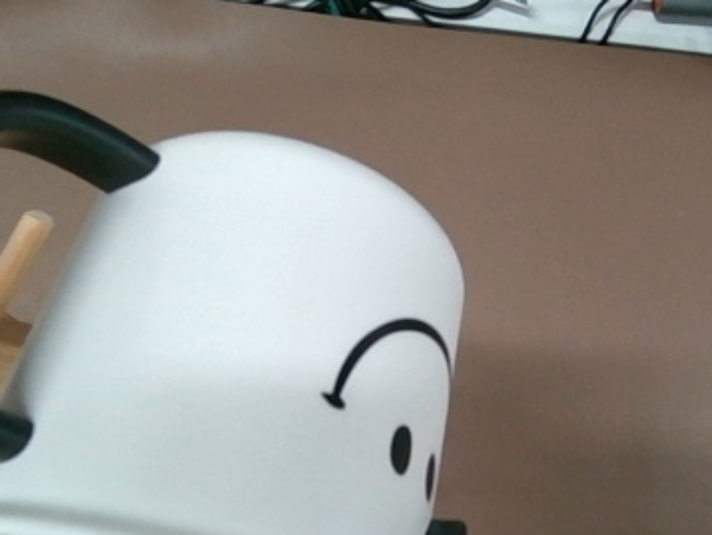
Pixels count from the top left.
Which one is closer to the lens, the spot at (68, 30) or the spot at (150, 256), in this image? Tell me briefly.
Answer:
Closer: the spot at (150, 256)
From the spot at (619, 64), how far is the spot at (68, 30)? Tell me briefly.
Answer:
roughly 14.8 in
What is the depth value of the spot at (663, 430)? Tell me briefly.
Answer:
I'd estimate 18.5 in.
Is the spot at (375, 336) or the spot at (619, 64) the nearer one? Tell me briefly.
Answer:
The spot at (375, 336).
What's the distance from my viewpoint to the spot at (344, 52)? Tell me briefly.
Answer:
Maybe 21.2 in.
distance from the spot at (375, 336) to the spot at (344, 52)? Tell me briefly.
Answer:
Straight line: 17.0 in.
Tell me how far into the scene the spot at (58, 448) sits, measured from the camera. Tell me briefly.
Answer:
About 4.8 in from the camera.
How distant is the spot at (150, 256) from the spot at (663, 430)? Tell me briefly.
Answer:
Somewhere around 16.4 in.
